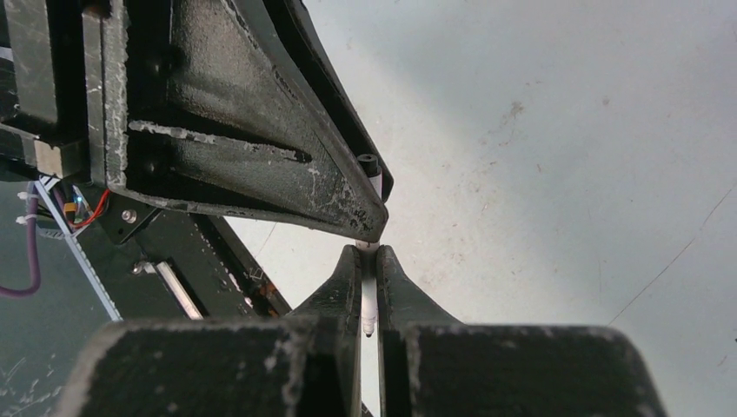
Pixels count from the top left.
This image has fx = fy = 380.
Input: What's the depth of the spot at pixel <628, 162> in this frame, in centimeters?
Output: 29.7 centimeters
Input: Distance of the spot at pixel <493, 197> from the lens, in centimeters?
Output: 31.6 centimeters
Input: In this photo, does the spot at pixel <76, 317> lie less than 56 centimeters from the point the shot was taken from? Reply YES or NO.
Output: YES
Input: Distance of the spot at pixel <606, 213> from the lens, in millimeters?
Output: 296 millimeters
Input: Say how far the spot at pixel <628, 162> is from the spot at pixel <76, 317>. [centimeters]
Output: 53.8 centimeters
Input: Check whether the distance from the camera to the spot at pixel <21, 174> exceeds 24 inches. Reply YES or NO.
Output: NO
